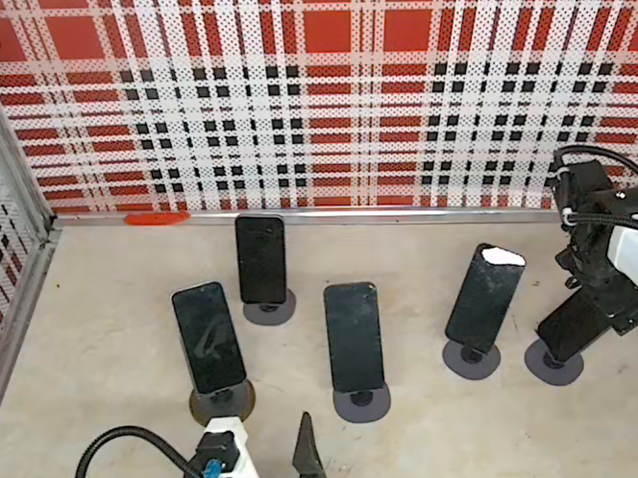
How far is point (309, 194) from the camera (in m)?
1.266
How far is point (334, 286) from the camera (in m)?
0.928
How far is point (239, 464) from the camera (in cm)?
65.5
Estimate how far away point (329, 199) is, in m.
1.267
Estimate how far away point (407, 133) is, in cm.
116.7
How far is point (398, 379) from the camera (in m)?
1.024
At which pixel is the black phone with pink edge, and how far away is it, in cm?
(490, 285), 97.0 cm
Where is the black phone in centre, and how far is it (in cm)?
(355, 344), 93.8 cm
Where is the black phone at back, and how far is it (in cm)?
(261, 242), 101.1 cm
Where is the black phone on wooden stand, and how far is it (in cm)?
(206, 319), 91.8 cm
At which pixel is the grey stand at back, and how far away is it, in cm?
(267, 313), 110.5 cm
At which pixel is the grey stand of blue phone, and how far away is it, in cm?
(544, 367), 103.4 cm
